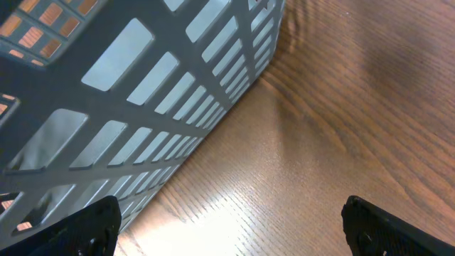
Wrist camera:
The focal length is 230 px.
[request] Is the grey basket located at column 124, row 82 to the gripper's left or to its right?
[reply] left
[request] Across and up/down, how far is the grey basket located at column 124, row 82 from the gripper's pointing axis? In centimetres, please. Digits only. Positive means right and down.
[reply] -3.6, -5.1
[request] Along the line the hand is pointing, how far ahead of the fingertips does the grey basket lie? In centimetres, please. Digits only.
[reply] 0.9
